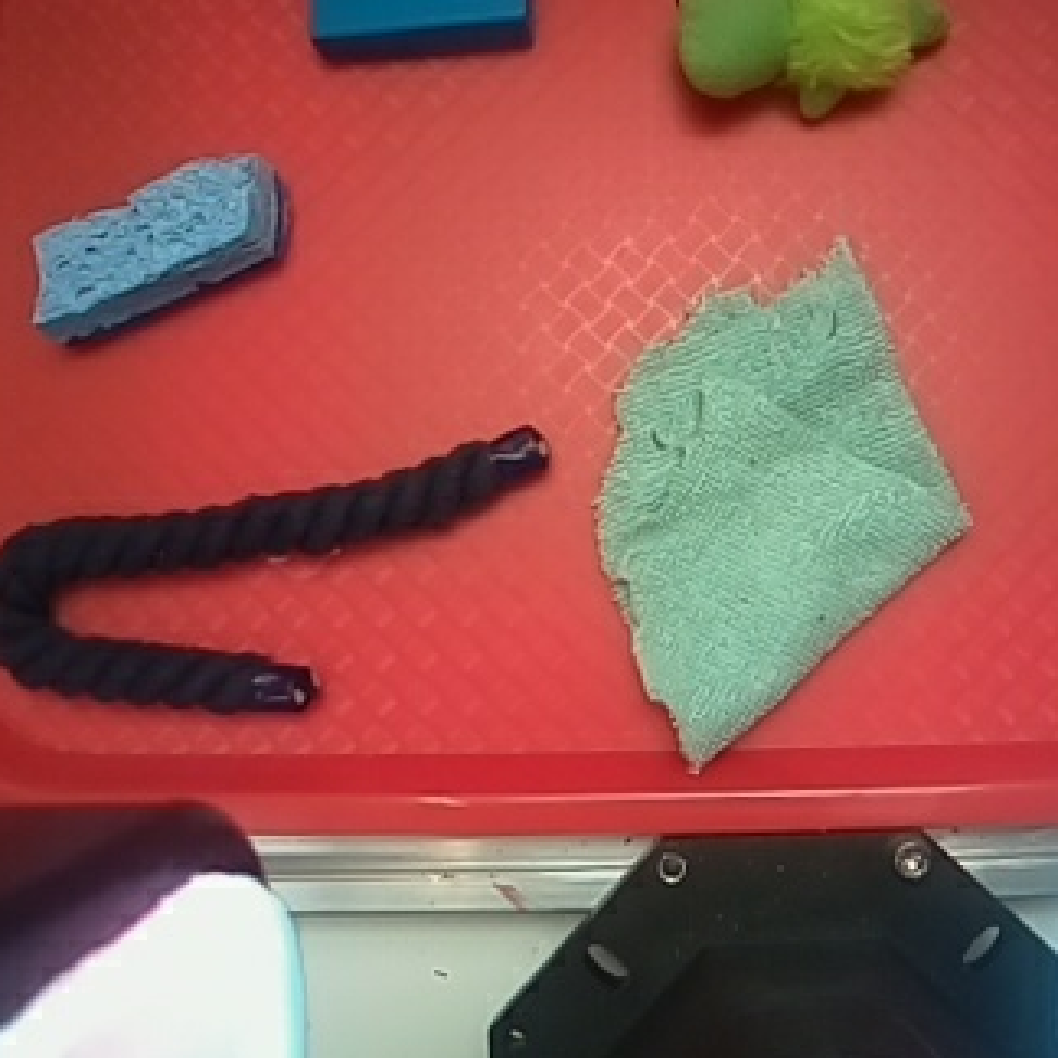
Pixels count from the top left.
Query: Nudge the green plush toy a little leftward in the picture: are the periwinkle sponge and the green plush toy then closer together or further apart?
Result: Closer together.
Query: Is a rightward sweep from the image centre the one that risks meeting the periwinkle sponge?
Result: No.
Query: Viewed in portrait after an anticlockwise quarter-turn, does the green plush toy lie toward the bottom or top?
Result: Top.
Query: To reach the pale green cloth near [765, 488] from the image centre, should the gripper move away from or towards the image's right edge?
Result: Towards.
